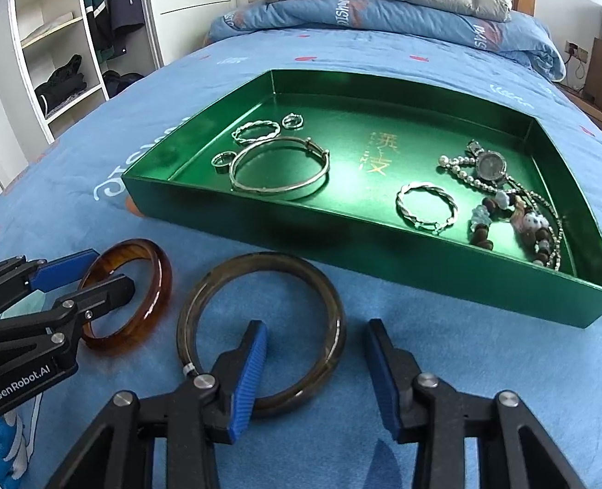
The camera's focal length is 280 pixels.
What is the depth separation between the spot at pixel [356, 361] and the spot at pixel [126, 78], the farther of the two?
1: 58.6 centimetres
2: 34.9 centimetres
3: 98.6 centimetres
3
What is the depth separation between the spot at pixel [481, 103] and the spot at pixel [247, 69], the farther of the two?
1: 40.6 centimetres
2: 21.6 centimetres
2
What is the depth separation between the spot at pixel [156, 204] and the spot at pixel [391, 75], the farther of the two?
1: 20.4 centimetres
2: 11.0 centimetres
1
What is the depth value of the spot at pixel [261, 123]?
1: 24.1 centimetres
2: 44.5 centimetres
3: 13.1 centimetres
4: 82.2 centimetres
1
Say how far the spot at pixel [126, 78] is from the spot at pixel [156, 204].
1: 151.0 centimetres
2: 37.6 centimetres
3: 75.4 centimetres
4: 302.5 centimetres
1
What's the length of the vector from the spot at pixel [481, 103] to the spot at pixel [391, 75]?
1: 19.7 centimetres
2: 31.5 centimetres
1
